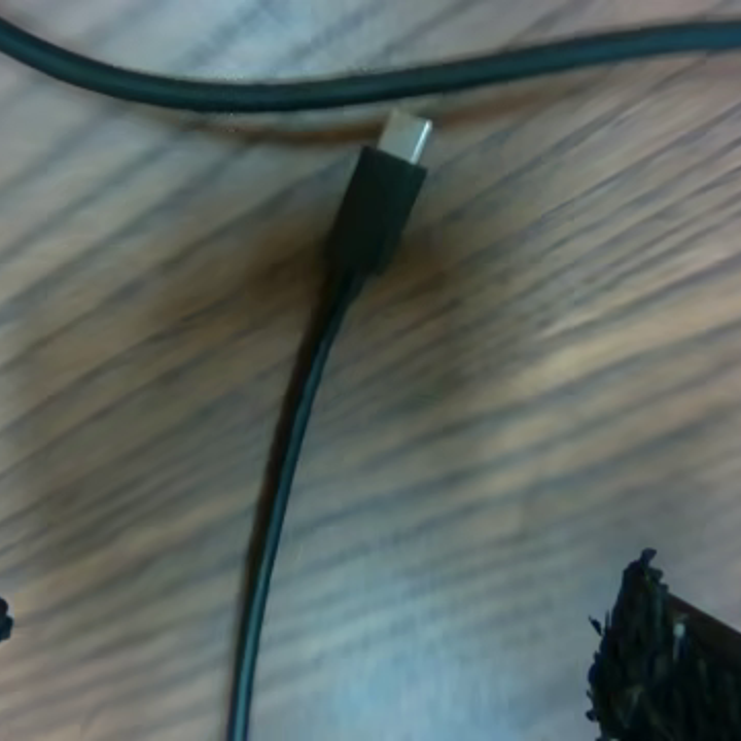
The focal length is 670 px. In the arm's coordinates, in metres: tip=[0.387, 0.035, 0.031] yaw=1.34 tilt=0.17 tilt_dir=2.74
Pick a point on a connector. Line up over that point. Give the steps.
Connector: pixel (385, 184)
Where the gripper would land: (298, 485)
Gap right in the image ~ 0.015 m
Gap up in the image ~ 0.059 m
Image right, in the arm's axes = (cos(yaw), sin(yaw)) = (cos(1.34), sin(1.34)) = (0.229, 0.973)
Image up, in the arm's axes = (-sin(yaw), cos(yaw)) = (-0.973, 0.229)
Move = gap right * image right + gap up * image up = 0.015 * (0.229, 0.973) + 0.059 * (-0.973, 0.229) = (-0.054, 0.028) m
New position = tip + move = (0.387, 0.035) + (-0.054, 0.028) = (0.333, 0.063) m
Distance to move = sqrt((-0.054)**2 + 0.028**2) = 0.061 m
Lined up already (within 0.02 m)? 0.061 >= 0.02, so no
